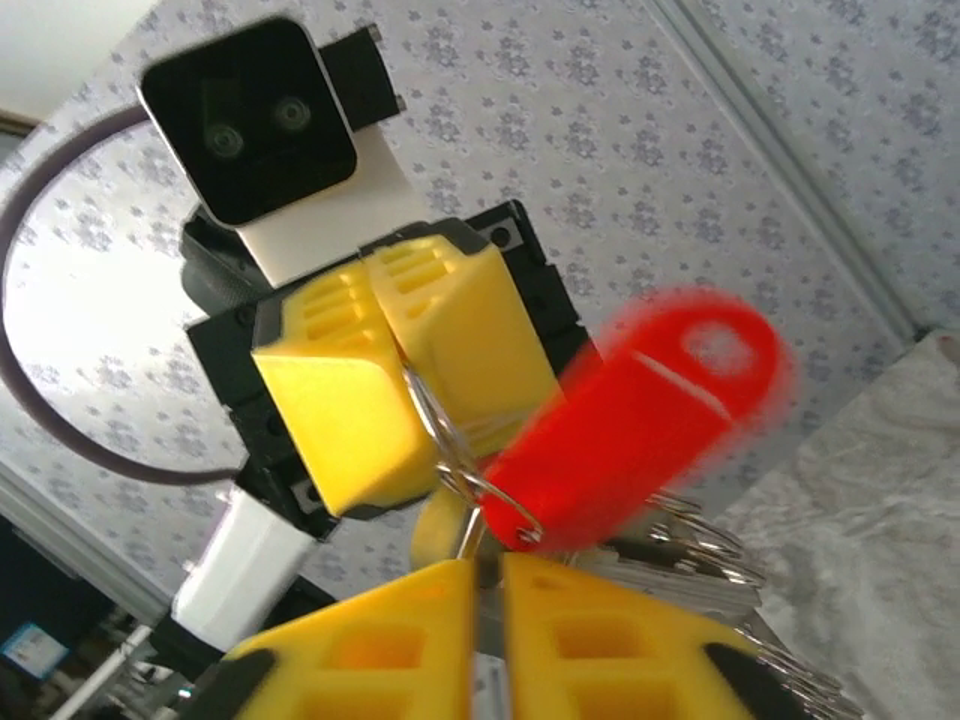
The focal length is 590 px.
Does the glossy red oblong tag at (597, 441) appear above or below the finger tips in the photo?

Above.

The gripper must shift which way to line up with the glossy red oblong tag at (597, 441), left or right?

Right.

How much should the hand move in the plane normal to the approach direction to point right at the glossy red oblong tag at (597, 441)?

Right by 0.7 inches; up by 0.9 inches.

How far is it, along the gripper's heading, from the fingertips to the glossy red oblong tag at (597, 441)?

0.3 inches.

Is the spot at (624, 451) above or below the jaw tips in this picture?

Above.

